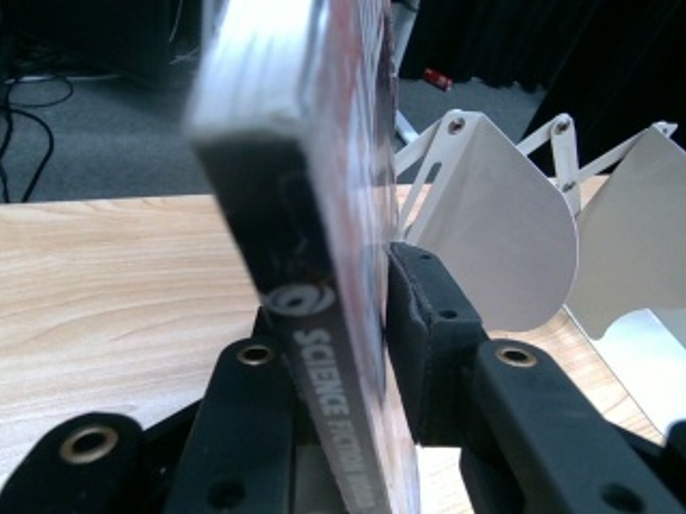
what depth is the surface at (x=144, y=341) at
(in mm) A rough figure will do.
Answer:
277mm
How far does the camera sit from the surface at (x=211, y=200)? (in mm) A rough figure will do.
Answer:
376mm
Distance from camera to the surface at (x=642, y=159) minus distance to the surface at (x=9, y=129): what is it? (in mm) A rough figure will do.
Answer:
-1001mm
